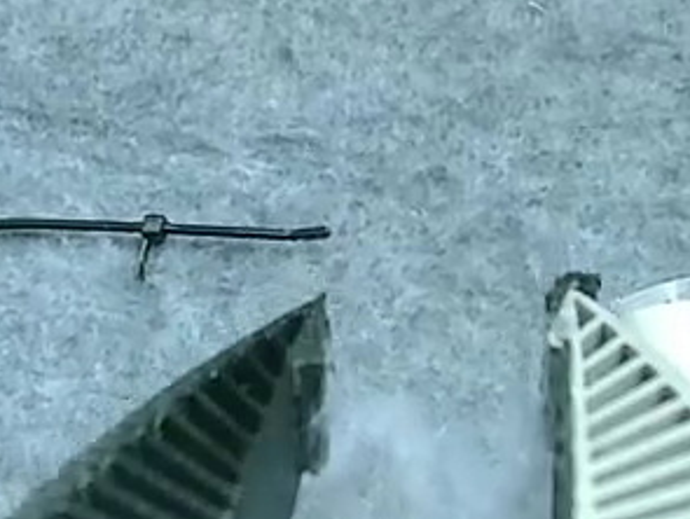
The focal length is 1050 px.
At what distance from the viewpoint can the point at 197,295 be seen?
0.204 m

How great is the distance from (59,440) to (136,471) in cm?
11.0

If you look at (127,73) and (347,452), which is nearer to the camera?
(347,452)

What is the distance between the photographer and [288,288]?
0.202 meters

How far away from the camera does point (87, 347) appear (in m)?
0.205

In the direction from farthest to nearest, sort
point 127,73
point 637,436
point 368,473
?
point 127,73, point 368,473, point 637,436

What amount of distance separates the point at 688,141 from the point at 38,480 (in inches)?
5.42

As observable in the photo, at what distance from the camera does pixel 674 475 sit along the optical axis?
0.310ft

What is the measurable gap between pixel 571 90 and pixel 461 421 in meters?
0.068

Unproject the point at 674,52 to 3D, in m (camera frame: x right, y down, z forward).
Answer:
(0.065, -0.040, 0.204)

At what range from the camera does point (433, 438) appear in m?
0.193

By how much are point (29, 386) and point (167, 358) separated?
0.027m

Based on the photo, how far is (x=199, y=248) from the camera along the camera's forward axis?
0.206 meters

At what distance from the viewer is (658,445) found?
3.82 inches

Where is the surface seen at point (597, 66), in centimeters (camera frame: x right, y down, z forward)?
(5.0, -3.8, 20.5)

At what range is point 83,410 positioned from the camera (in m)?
0.202

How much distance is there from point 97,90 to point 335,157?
0.172 ft

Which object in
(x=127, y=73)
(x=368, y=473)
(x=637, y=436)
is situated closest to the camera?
(x=637, y=436)

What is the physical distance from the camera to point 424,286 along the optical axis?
0.199 metres

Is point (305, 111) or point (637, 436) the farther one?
point (305, 111)

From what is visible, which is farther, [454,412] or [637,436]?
[454,412]

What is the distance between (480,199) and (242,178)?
4.7 cm

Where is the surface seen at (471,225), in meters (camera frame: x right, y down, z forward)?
(0.024, -0.006, 0.201)
